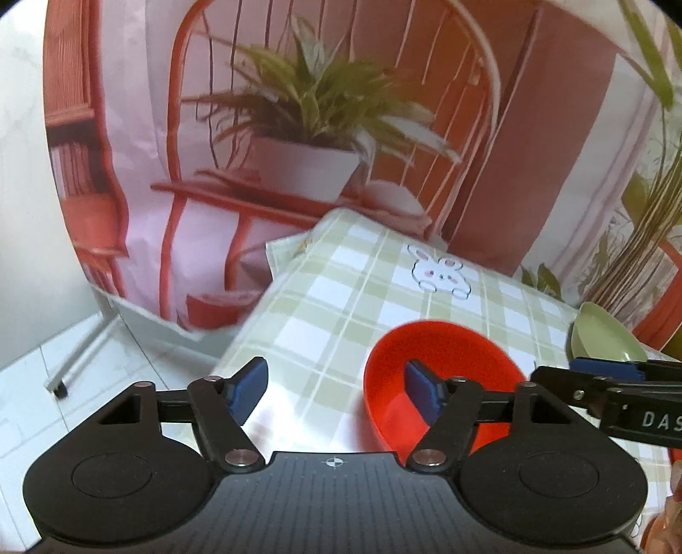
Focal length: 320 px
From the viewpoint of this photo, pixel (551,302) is 36.4 cm away.
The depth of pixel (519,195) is 34.5 cm.
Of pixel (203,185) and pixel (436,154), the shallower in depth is pixel (436,154).
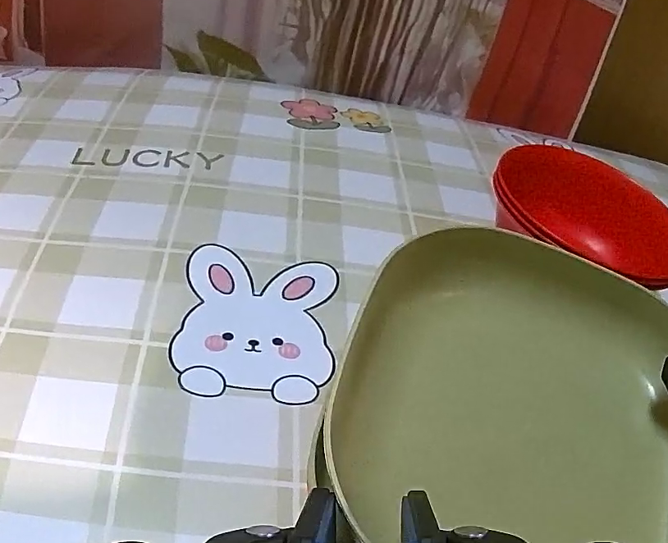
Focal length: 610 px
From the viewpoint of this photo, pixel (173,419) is 22.8 cm away.
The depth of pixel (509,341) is 22.2 cm.
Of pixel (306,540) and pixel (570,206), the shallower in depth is pixel (306,540).
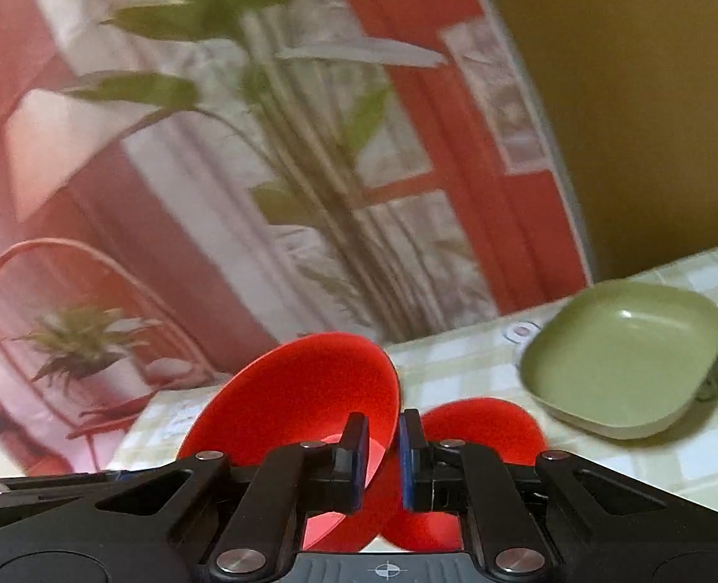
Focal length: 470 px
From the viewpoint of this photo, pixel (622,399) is 29.5 cm away.
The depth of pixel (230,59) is 40.5 cm.
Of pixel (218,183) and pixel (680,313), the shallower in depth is pixel (680,313).
